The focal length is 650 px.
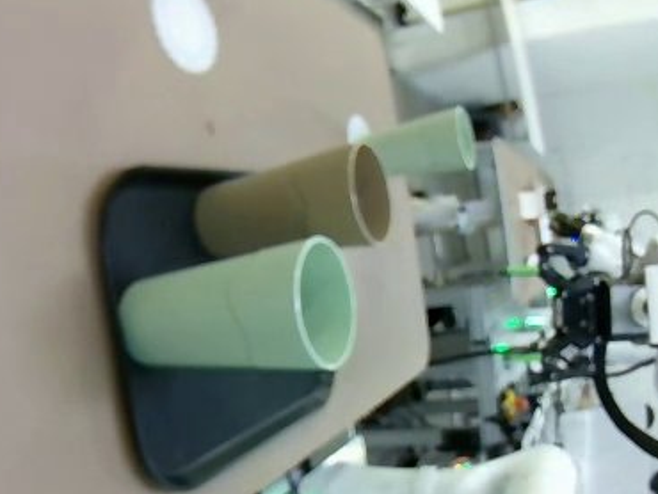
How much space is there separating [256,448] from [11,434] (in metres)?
0.272

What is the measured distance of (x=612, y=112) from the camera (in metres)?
4.273

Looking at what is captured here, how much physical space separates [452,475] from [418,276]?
0.344 m

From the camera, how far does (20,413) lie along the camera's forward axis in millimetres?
369

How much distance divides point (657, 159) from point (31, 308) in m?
4.618

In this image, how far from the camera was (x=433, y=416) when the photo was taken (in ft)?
8.661

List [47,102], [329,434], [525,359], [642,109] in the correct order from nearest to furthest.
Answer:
1. [47,102]
2. [329,434]
3. [525,359]
4. [642,109]

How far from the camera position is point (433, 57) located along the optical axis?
3647 millimetres

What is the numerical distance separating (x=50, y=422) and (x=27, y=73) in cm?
24.2

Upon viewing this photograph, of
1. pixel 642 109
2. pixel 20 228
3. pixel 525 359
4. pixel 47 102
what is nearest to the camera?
pixel 20 228

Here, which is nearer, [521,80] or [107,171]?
[107,171]

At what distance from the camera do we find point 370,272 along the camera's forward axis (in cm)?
92.4

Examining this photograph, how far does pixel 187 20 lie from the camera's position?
0.597 metres

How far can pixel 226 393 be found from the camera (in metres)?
0.570

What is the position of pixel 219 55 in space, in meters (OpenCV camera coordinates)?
(-0.109, -0.197, 0.640)

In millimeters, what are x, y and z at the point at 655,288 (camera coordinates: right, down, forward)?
(319, 35, 580)

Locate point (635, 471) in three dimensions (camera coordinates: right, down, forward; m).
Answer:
(1.200, 0.837, 2.210)

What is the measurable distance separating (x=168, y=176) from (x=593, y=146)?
14.317ft

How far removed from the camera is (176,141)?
0.560 m

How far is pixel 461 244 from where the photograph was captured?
10.483 feet

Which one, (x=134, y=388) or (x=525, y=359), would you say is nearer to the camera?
(x=134, y=388)

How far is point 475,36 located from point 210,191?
3338mm

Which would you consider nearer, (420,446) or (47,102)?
(47,102)
